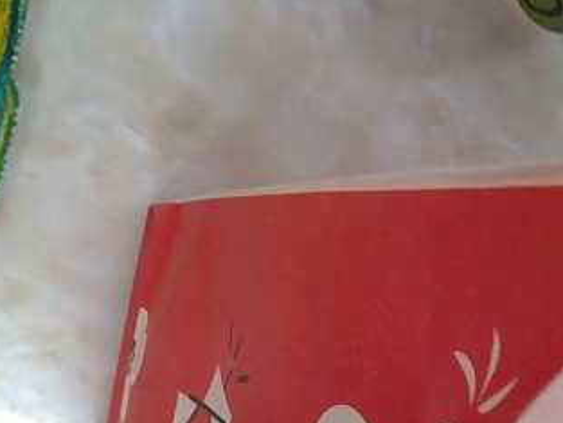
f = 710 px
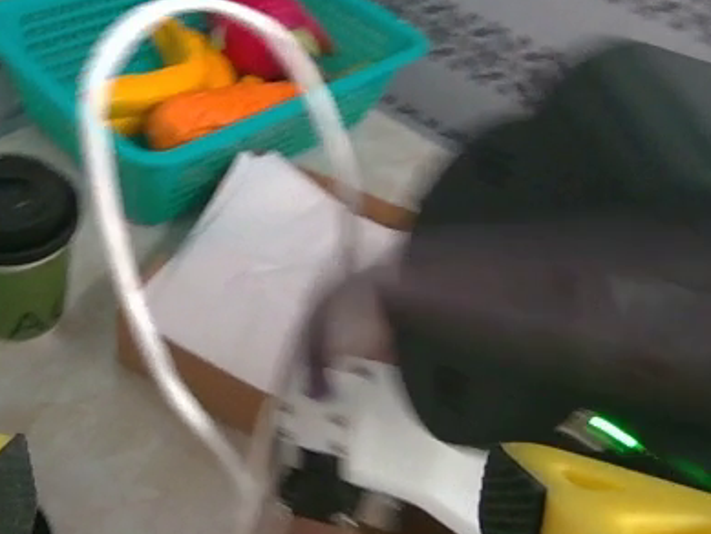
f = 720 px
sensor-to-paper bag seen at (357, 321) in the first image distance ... 10.7 cm
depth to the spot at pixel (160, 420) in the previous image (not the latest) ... 19.6 cm
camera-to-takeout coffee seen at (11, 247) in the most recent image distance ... 39.1 cm
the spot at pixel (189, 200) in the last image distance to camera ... 58.3 cm
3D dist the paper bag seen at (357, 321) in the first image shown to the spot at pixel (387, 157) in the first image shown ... 22.5 cm
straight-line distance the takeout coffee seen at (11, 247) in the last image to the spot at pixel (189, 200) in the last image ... 20.5 cm
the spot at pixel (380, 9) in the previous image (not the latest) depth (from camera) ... 31.7 cm
